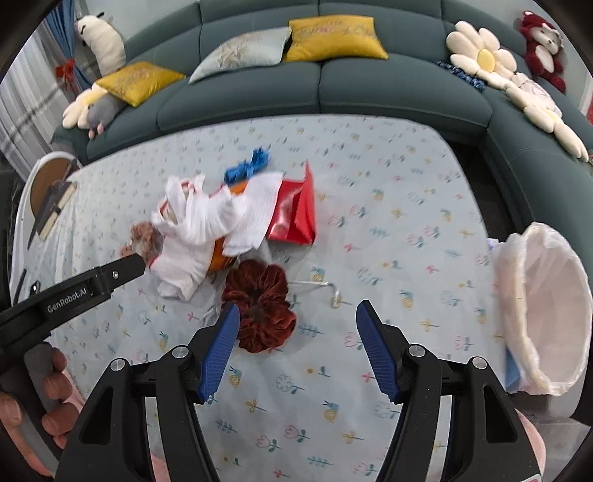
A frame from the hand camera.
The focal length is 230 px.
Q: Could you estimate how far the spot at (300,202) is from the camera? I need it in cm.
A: 22.7
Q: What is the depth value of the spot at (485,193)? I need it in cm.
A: 78.4
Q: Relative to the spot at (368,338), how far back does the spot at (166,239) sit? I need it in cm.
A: 12.6
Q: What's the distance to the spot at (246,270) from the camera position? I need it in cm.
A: 21.5
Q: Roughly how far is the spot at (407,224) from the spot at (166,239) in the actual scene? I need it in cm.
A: 28.1
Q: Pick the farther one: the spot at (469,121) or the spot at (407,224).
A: spot at (469,121)
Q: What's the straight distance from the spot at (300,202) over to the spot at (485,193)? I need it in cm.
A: 105.8
